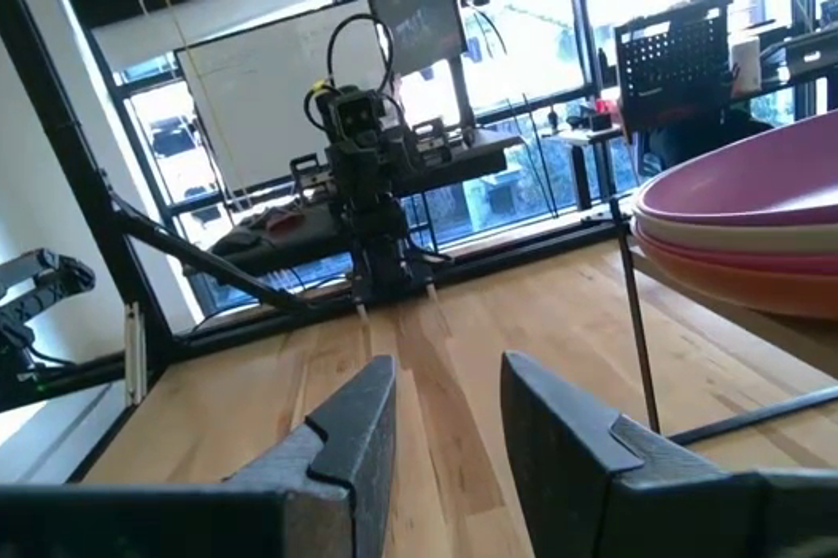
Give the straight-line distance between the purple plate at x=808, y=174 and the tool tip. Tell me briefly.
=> From the end effector fingertips to the purple plate at x=808, y=174 it is 0.30 meters.
